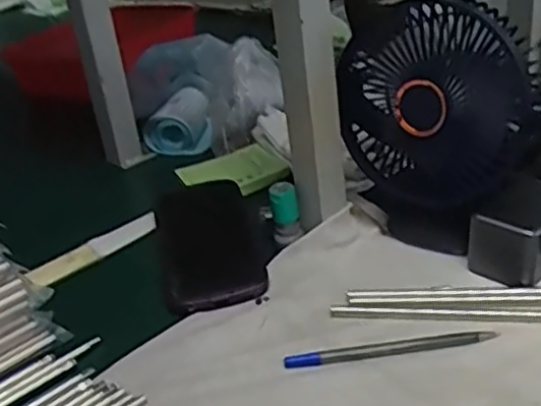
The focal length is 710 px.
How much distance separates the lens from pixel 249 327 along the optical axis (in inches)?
19.78

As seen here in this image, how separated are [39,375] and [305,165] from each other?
9.81 inches

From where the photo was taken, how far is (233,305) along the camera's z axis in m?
0.527

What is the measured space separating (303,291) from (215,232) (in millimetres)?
157

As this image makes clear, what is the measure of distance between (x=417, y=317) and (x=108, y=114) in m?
0.417

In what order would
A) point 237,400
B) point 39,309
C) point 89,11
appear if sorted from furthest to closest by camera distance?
point 89,11, point 39,309, point 237,400

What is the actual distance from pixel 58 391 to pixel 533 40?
1.918 ft

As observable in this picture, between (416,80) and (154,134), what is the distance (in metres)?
0.397

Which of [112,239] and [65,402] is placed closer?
[65,402]

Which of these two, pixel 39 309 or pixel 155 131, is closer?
pixel 39 309

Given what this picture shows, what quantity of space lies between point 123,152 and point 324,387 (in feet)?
1.439

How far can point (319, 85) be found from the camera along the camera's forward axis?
527 mm

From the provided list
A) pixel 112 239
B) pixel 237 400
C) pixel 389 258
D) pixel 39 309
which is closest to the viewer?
pixel 237 400

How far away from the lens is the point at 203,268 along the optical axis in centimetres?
65.1

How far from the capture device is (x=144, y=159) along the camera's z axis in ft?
2.697

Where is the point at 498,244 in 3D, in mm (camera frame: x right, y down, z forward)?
(165, 30, 505)

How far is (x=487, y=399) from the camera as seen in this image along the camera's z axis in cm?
41.6

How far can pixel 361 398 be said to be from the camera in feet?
1.427

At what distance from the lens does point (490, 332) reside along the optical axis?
0.468m

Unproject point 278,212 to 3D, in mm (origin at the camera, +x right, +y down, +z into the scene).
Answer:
(6, 8, 576)

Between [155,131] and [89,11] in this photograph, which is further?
[155,131]

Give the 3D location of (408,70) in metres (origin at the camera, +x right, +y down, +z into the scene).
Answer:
(0.098, -0.094, 0.504)

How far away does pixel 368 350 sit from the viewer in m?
0.474
